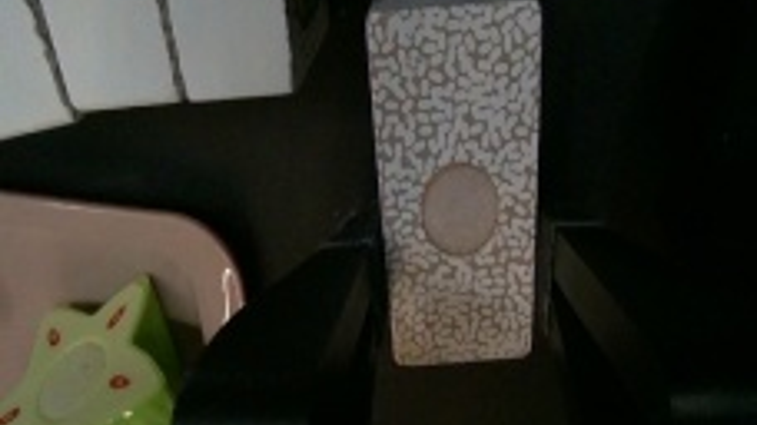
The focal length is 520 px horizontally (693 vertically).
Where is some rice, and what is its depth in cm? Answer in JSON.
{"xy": [463, 167], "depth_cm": 11.6}
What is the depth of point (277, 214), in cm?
14.9
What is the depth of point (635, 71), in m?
0.132
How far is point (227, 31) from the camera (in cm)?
9.4
